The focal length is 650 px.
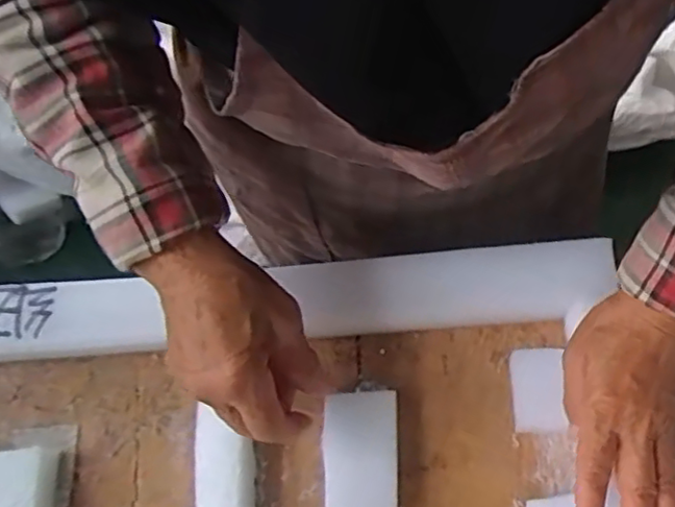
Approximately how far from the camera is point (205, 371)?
1.135 ft

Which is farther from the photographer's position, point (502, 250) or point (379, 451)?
point (502, 250)

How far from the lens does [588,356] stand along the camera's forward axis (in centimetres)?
36.1

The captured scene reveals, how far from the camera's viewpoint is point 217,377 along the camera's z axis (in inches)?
13.53

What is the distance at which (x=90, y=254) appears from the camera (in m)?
1.394

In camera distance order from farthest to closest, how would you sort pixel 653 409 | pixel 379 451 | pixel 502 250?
pixel 502 250 > pixel 379 451 > pixel 653 409

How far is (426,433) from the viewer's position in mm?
431

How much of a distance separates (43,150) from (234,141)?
12.6 cm

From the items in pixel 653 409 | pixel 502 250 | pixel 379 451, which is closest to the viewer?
pixel 653 409

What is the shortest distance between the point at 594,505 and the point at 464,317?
0.154 metres

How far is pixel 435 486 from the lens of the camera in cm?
41.8

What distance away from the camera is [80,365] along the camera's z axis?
48.2 cm

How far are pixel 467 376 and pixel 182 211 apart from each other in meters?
0.220

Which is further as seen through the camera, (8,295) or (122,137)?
(8,295)

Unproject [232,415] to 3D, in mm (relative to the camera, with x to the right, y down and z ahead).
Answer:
(-57, 91, 367)

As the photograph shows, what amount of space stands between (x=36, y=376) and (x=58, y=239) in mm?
960

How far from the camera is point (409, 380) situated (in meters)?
0.445

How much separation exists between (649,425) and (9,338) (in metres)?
0.413

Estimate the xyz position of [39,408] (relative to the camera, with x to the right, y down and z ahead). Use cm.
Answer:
(-20.3, 10.8, 47.2)

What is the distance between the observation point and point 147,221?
350 millimetres

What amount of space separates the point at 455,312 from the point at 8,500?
1.019ft

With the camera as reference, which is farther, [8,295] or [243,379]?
[8,295]

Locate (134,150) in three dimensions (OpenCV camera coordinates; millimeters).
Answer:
(-100, -50, 348)
